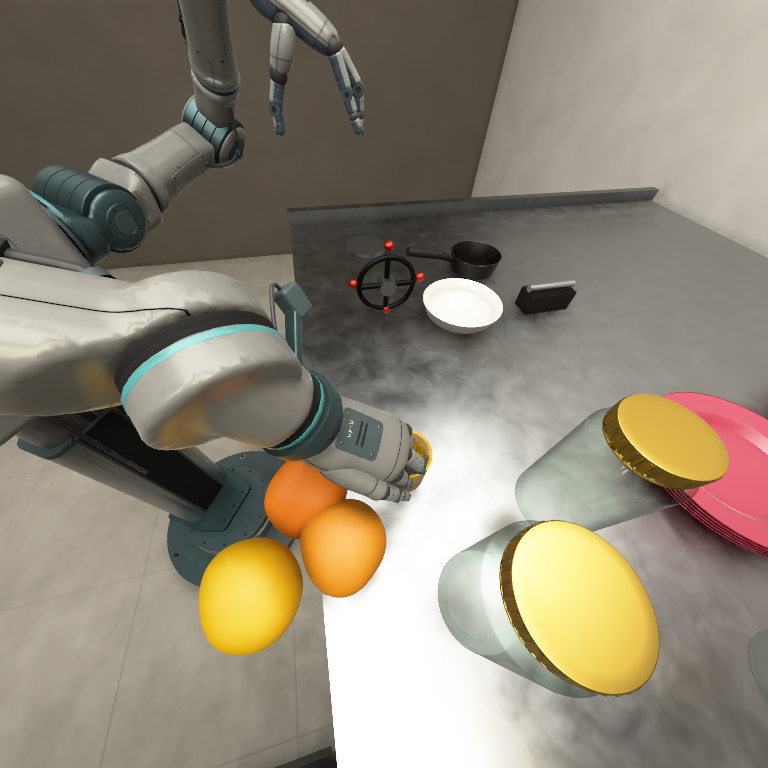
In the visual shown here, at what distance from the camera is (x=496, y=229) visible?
0.98 metres

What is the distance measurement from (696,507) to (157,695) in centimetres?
150.9

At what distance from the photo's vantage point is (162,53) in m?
1.57

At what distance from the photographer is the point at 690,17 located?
3.380 ft

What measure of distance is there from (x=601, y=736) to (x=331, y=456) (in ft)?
1.33

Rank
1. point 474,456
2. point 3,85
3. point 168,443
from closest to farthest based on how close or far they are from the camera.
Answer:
point 168,443 → point 474,456 → point 3,85

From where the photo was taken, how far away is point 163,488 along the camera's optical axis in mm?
869

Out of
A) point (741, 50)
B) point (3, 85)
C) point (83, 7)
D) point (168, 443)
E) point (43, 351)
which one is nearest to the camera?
point (43, 351)

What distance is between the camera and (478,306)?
68.7 cm

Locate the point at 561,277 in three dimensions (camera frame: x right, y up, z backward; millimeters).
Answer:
(507, 304, -807)

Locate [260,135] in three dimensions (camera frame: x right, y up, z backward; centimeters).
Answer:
(-84.0, 169.0, -192.1)

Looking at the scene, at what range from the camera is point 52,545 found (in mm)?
1140

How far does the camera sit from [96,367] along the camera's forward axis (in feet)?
0.38

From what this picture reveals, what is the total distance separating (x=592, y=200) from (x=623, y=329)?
809 millimetres

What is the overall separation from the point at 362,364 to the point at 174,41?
235.3 centimetres

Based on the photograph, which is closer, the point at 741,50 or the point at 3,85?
the point at 741,50

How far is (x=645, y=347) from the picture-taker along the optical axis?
2.101 ft

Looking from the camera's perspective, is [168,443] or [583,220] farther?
[583,220]

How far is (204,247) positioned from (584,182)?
2.72m

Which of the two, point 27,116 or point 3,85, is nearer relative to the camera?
point 3,85

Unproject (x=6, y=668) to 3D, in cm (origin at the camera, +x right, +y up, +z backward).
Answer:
(-123.9, -93.4, -92.7)

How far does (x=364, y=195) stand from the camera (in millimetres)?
2351

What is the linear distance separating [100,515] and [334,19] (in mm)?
2841
